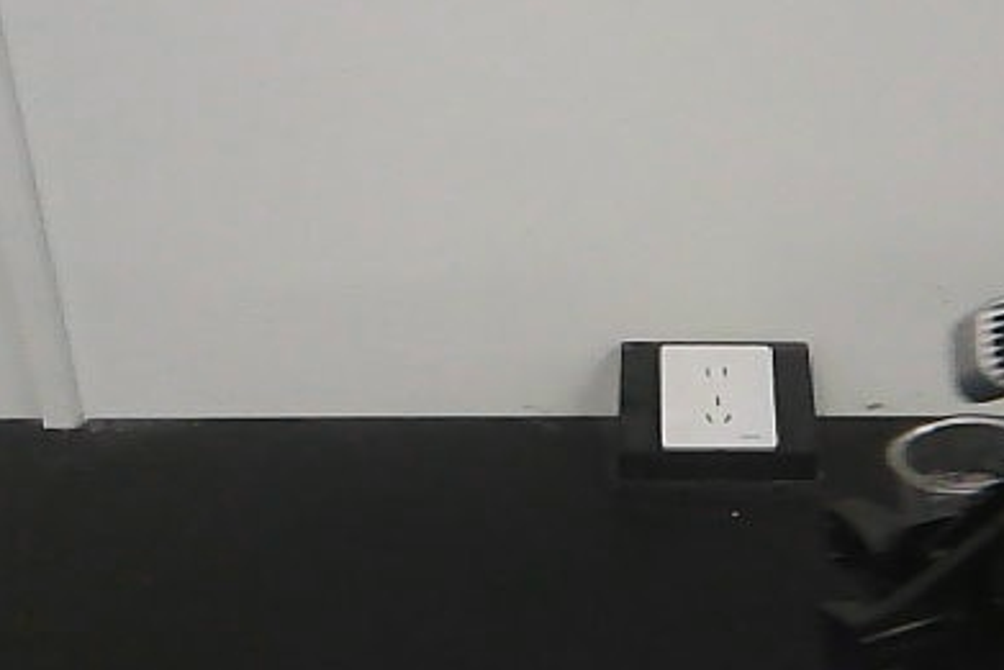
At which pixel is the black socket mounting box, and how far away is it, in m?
(643, 453), 0.922 m
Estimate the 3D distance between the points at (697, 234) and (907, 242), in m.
0.158
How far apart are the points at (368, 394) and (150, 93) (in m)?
0.276
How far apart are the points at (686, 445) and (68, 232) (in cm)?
49.0
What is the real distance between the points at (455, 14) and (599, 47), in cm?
10.2
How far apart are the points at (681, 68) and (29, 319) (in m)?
0.534
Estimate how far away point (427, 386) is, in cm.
99.9
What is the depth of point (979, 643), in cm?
35.2
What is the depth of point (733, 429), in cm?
92.5
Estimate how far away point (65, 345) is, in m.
0.973
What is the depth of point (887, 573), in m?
0.358
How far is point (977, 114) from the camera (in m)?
0.906
